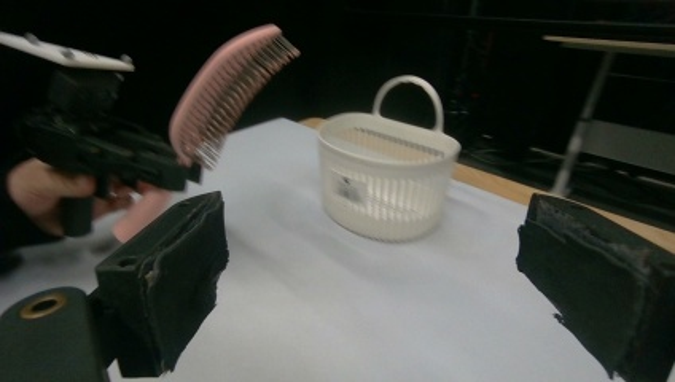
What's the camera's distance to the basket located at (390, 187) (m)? 0.34
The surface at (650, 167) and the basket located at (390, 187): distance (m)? 1.65
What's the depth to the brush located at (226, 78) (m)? 0.25
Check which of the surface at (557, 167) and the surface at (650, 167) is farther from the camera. surface at (557, 167)
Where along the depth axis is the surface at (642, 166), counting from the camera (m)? 1.43
